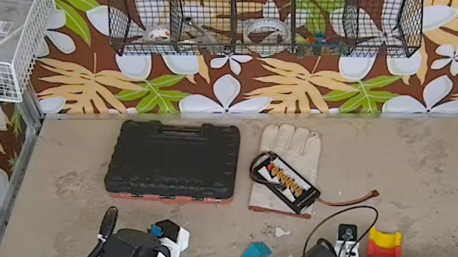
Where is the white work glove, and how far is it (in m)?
(299, 146), 1.153 m
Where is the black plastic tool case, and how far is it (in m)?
(149, 159), 1.094 m
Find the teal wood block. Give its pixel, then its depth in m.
(252, 255), 0.977 m
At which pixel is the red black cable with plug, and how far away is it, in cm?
(375, 193), 108.4 cm
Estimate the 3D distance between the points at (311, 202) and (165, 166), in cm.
31.9
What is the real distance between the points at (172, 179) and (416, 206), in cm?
51.4
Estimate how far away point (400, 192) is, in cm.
109.4
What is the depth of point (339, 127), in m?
1.21
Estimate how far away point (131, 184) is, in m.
1.04
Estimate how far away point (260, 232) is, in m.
1.03
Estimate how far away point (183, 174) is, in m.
1.05
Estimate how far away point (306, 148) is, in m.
1.15
